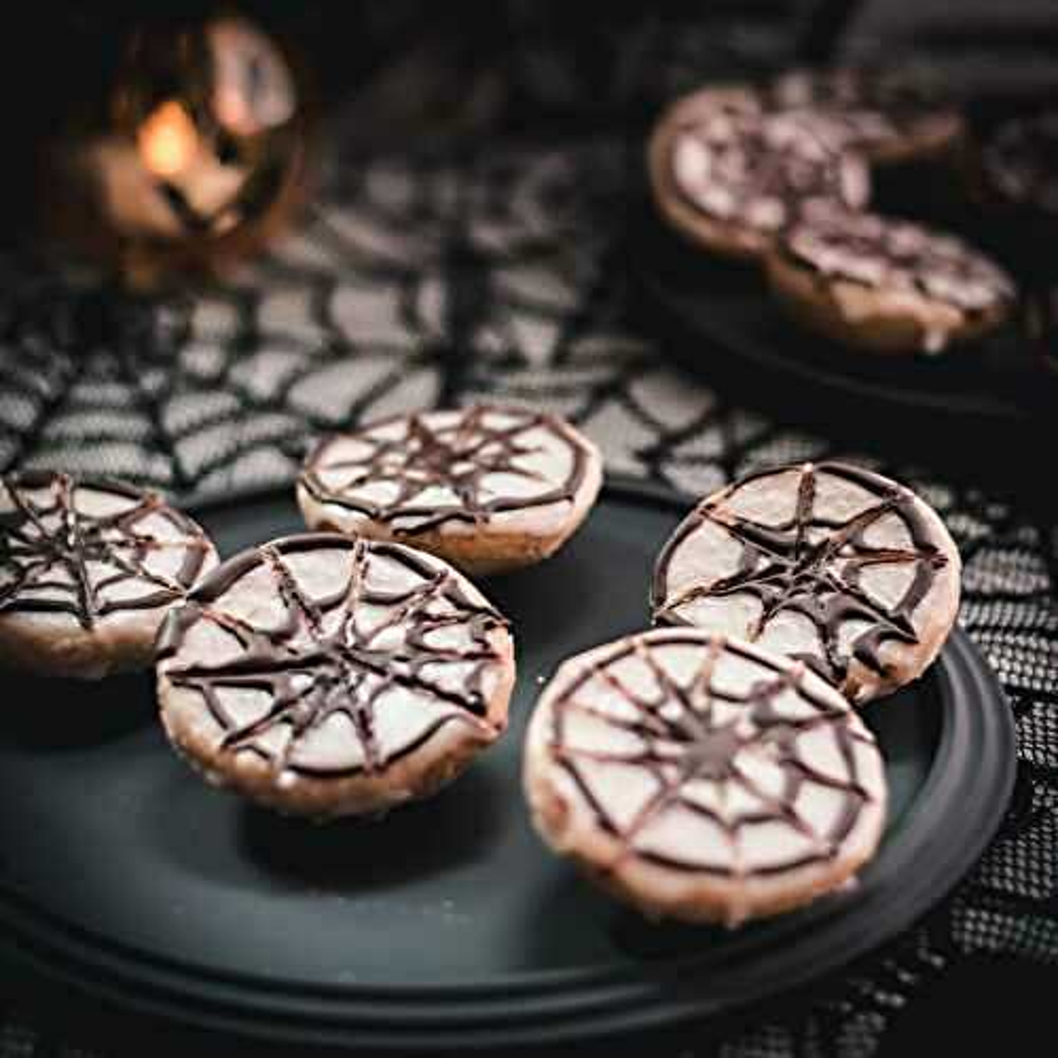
**Question:** Any idea how wide the cookie near (703,777) is?
A: 3.6 centimeters B: 13.8 centimeters C: 7.0 centimeters
**Answer:** C

**Question:** Quick check: width of the candle lantern?
A: 7.9 centimeters B: 3.6 centimeters
**Answer:** A

**Question:** In the actual world, the iced cookie top near (333,652) is how far from the candle lantern near (183,151)?
A: 23.2 centimeters B: 48.2 centimeters
**Answer:** A

**Question:** At what distance from the camera does the iced cookie top near (333,652) appear?
A: 145.2 centimeters B: 85.0 centimeters C: 49.8 centimeters D: 247.9 centimeters
**Answer:** C

